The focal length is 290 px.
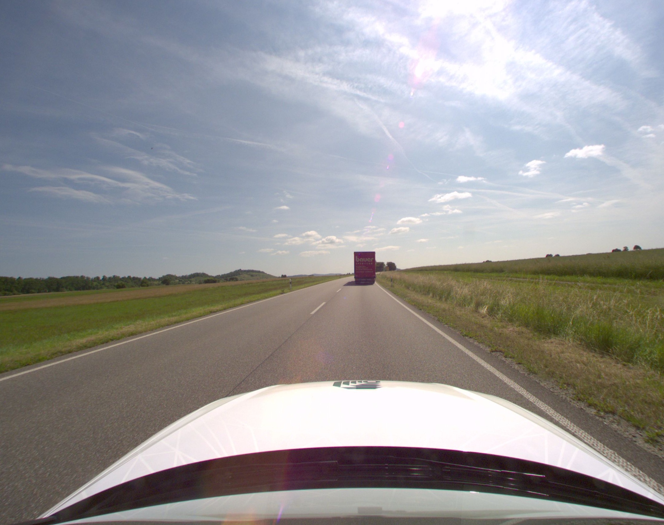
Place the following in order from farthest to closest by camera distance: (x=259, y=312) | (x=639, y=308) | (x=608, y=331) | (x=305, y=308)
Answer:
(x=305, y=308)
(x=259, y=312)
(x=639, y=308)
(x=608, y=331)

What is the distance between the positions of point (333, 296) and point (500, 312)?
10737 mm

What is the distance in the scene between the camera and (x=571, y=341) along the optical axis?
5.56m

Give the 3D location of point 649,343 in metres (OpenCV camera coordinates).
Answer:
(5.19, 1.31, 4.32)

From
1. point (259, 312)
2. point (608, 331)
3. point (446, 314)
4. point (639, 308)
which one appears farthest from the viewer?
point (259, 312)

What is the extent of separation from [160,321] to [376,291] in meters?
14.7

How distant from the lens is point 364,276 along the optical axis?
1329 inches

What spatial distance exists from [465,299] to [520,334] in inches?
222

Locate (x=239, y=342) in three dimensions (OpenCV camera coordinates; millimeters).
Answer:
(-2064, 1778, 6650)

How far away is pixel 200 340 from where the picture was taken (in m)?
7.02

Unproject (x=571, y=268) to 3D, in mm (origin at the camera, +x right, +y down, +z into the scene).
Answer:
(15648, 377, 17750)

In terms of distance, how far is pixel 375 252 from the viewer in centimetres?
3333

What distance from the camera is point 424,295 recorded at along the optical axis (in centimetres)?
1725

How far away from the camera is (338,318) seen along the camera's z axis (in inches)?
375

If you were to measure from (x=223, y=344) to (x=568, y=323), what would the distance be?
7.68m

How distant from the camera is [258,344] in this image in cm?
623

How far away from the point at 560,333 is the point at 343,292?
15863 millimetres

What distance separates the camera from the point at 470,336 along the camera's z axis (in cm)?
647

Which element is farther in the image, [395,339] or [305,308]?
[305,308]

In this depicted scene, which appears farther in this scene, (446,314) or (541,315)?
(446,314)

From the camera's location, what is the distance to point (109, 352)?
20.4ft

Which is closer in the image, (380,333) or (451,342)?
(451,342)

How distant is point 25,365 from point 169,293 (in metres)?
75.5
